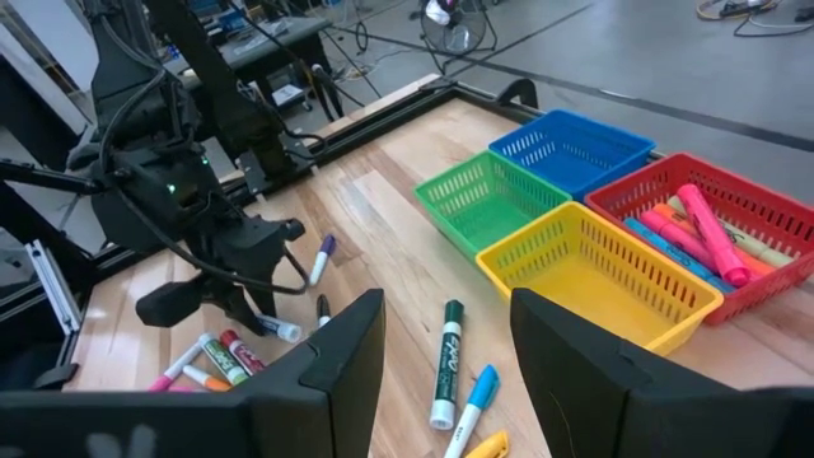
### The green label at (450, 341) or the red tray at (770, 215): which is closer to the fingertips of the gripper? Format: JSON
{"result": "green label"}

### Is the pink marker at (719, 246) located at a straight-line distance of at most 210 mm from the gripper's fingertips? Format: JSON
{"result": false}

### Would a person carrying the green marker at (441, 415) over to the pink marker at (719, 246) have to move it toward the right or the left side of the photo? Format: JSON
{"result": "right"}

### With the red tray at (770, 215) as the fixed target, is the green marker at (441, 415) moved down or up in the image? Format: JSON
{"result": "up"}

